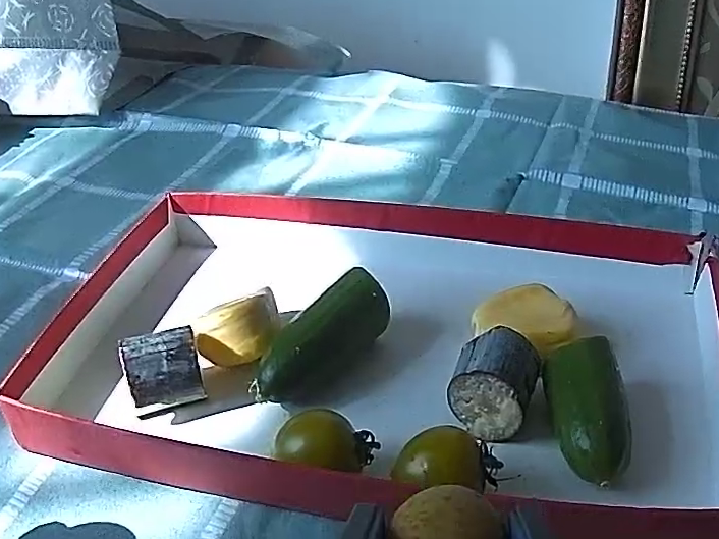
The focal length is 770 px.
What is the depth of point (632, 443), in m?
0.322
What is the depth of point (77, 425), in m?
0.284
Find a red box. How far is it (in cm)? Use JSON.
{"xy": [52, 419], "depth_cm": 28.5}
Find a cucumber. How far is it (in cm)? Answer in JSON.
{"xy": [324, 340], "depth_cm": 33.2}
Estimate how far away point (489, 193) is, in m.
0.503
